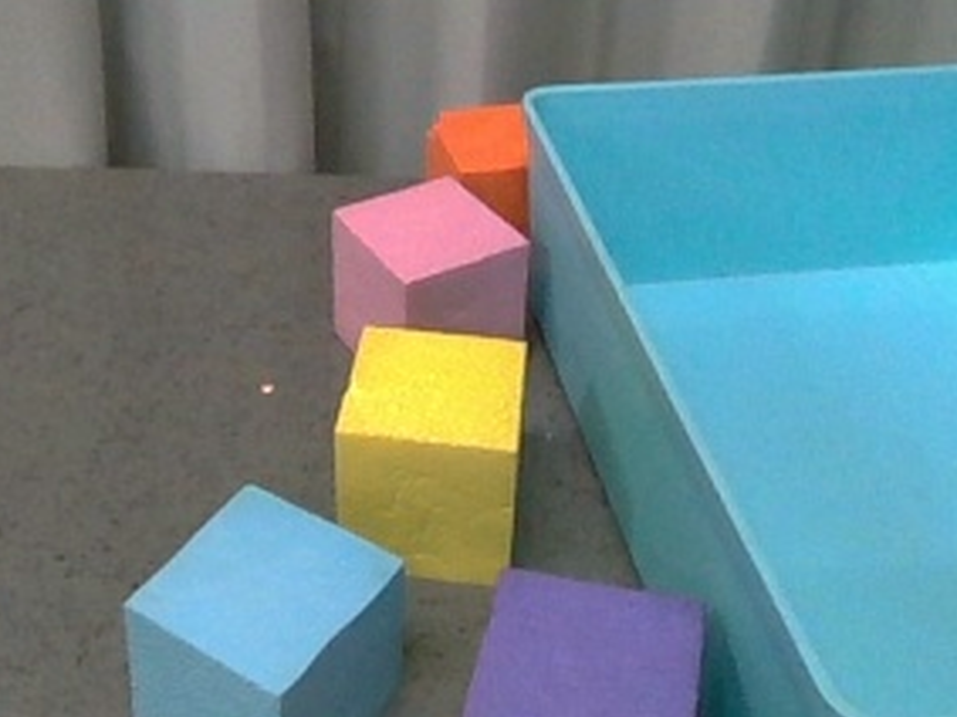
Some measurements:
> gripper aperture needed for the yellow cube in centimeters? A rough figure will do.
approximately 6 centimeters
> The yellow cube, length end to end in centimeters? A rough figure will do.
approximately 8 centimeters
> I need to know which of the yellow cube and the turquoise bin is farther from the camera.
the turquoise bin
